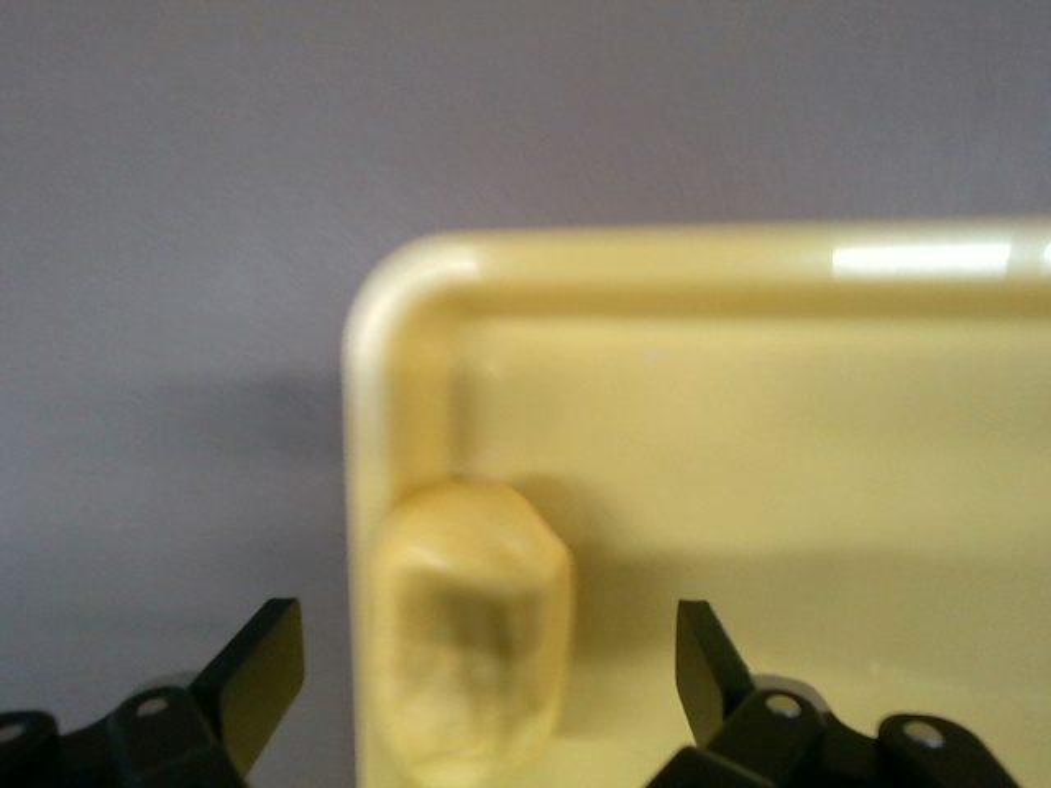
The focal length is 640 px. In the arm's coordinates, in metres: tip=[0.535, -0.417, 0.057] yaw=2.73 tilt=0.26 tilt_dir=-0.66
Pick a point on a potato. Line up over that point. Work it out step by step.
Potato: pixel (472, 631)
Going straight down, the gripper lands at: (519, 605)
Offset right in the image ~ -0.013 m
Offset up in the image ~ -0.007 m
Image right, in the arm's axes = (cos(yaw), sin(yaw)) = (cos(2.73), sin(2.73)) = (-0.916, 0.400)
Image up, in the arm's axes = (-sin(yaw), cos(yaw)) = (-0.400, -0.916)
Move = offset right * image right + offset up * image up = -0.013 * (-0.916, 0.400) + (-0.007) * (-0.400, -0.916) = (0.015, 0.001) m
Goal = tip + move = (0.535, -0.417) + (0.015, 0.001) = (0.550, -0.416) m
Length of the move = sqrt(0.015**2 + 0.001**2) = 0.015 m
Already lined up (within 0.02 m)? 0.015 < 0.02, so yes
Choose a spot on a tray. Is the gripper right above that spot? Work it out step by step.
Tray: pixel (739, 444)
Going straight down, the gripper lands at: (519, 605)
Offset right in the image ~ 0.066 m
Offset up in the image ~ 0.045 m
Image right, in the arm's axes = (cos(yaw), sin(yaw)) = (cos(2.73), sin(2.73)) = (-0.916, 0.400)
Image up, in the arm's axes = (-sin(yaw), cos(yaw)) = (-0.400, -0.916)
Move = offset right * image right + offset up * image up = 0.066 * (-0.916, 0.400) + 0.045 * (-0.400, -0.916) = (-0.078, -0.015) m
Goal = tip + move = (0.535, -0.417) + (-0.078, -0.015) = (0.457, -0.432) m
Length of the move = sqrt((-0.078)**2 + (-0.015)**2) = 0.079 m
Lined up (within 0.02 m)? 0.079 >= 0.02, so no
